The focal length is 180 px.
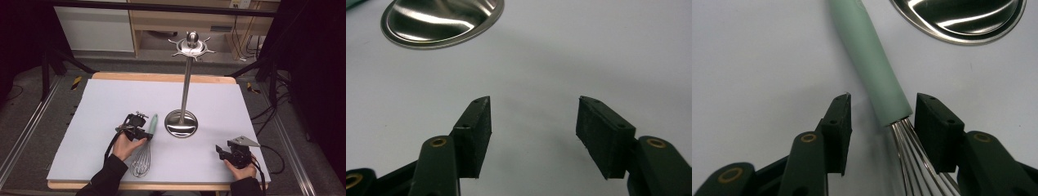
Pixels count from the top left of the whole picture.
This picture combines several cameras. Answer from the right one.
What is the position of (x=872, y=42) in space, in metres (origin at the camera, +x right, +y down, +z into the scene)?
(0.005, -0.039, 0.124)

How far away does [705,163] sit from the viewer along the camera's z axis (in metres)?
0.112

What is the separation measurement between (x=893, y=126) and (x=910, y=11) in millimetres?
105

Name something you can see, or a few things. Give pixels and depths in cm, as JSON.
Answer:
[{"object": "handle", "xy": [875, 69], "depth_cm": 12.1}]

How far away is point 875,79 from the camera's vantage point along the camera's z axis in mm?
120

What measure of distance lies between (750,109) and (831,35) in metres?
0.080

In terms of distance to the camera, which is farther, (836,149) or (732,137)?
(732,137)

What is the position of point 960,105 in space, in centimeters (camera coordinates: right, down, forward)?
(7.8, 0.6, 14.3)

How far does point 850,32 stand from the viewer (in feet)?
0.413

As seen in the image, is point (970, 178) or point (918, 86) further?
point (918, 86)

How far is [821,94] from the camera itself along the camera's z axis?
13.0 centimetres

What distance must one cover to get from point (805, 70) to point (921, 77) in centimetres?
9.1

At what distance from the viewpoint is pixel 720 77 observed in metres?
0.124

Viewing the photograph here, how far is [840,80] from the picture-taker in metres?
0.134

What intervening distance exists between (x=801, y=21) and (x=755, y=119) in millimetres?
82

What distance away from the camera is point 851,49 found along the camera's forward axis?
0.127 metres

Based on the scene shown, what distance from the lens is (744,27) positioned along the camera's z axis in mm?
133

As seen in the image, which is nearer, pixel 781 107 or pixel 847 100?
pixel 847 100
